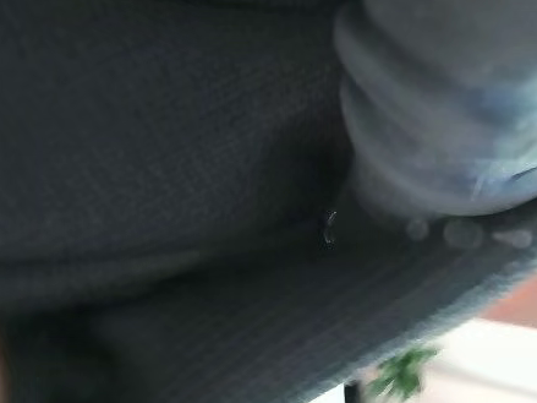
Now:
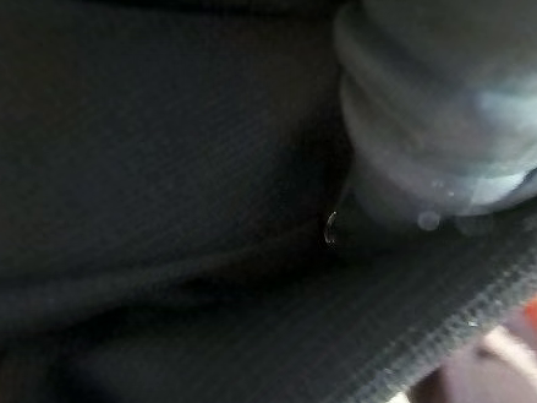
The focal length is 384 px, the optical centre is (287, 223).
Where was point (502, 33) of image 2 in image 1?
on the gripper
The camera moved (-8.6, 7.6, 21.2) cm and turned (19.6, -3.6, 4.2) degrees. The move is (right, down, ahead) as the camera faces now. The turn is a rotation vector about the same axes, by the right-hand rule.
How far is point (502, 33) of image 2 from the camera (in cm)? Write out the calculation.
In image 1: it moves with the camera, so can't triangulate
Depth by eye ≈ 4.4 cm
